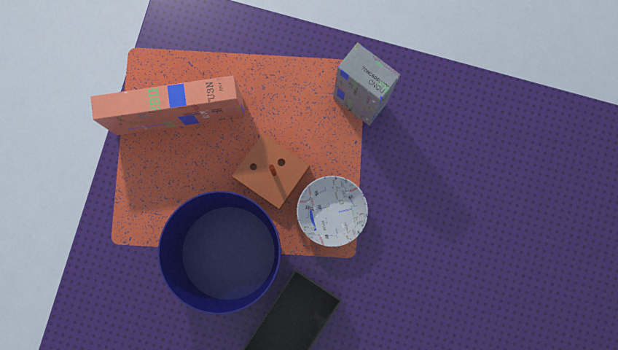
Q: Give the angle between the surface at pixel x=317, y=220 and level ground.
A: 0°
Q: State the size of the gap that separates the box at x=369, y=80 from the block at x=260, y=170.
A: 89 mm
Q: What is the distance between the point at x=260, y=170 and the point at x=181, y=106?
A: 130 mm
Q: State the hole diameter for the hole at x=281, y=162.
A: 10 mm
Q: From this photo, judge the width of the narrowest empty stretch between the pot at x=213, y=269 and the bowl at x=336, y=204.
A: 29 mm
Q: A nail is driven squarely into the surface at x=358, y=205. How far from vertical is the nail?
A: 58°
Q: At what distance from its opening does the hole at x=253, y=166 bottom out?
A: 13 mm
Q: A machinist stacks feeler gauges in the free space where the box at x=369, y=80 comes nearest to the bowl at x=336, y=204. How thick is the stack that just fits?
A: 79 mm
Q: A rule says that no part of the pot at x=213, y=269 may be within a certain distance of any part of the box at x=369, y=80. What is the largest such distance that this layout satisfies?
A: 168 mm
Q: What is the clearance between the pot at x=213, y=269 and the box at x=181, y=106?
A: 100 mm
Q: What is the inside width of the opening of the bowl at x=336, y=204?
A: 83 mm
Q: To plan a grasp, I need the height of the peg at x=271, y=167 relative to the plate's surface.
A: 61 mm
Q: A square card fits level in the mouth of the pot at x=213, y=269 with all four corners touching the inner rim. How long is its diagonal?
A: 133 mm
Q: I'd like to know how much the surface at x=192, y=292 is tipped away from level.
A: 81°
